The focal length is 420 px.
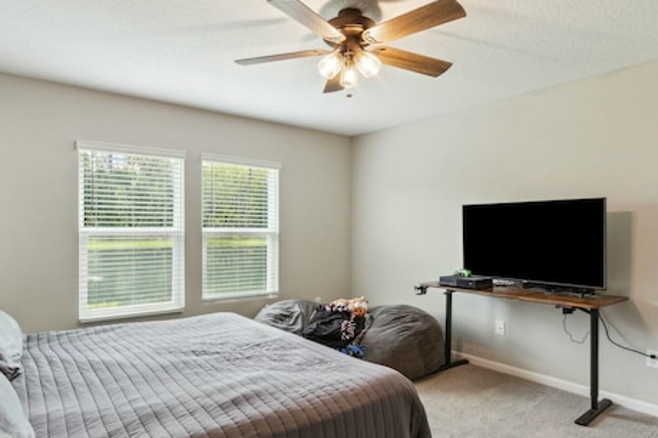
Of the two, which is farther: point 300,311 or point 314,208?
point 314,208

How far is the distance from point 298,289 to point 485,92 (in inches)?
110

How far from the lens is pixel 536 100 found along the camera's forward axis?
3656 millimetres

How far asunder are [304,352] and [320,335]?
5.35ft

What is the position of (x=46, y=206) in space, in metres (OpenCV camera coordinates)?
(-2.27, -0.10, 3.32)

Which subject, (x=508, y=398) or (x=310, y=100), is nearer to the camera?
(x=508, y=398)

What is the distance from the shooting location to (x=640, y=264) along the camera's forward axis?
307cm

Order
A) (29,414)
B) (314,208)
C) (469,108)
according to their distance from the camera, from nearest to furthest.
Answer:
1. (29,414)
2. (469,108)
3. (314,208)

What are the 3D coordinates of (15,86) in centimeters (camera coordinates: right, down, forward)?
(-242, -102, 319)

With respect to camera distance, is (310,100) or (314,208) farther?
(314,208)

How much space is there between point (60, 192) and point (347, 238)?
10.3ft

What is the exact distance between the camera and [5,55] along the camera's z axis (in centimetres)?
281

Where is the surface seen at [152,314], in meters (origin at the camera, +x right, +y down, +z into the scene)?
(-1.62, 0.88, 3.79)

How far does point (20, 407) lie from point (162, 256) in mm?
2619

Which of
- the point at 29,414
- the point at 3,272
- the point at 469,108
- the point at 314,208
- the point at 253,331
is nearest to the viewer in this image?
the point at 29,414

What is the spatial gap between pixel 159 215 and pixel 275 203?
1298 millimetres

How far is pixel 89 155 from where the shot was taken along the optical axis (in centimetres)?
353

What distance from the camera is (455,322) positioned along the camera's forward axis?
422 cm

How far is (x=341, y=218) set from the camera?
5285mm

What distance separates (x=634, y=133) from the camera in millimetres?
3143

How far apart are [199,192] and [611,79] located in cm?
356

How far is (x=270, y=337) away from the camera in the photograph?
2504 millimetres

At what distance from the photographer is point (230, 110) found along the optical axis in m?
4.17
